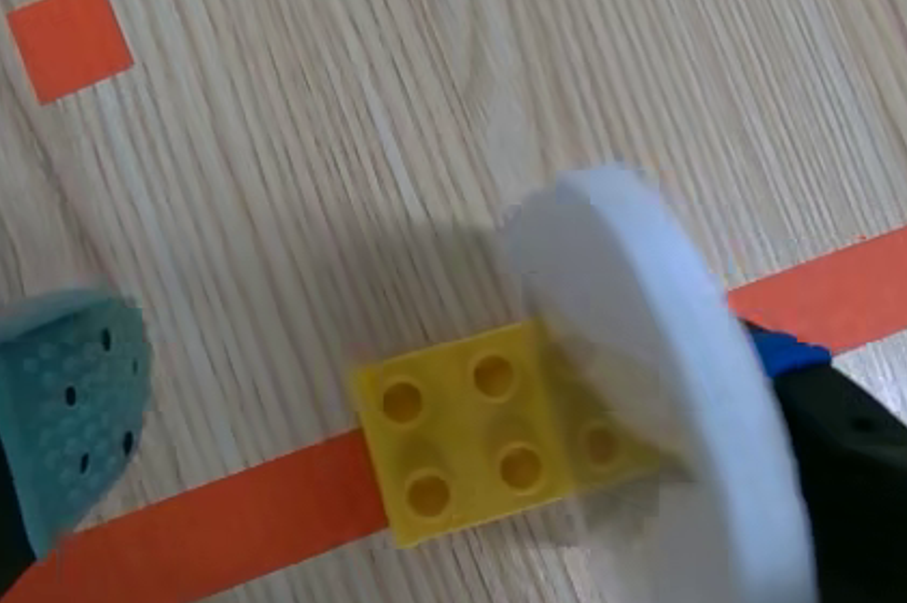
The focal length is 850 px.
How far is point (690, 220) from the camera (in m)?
0.174
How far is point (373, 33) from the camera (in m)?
0.174
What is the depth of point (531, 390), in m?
0.144
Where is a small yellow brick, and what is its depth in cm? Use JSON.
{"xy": [477, 429], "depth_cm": 14.4}
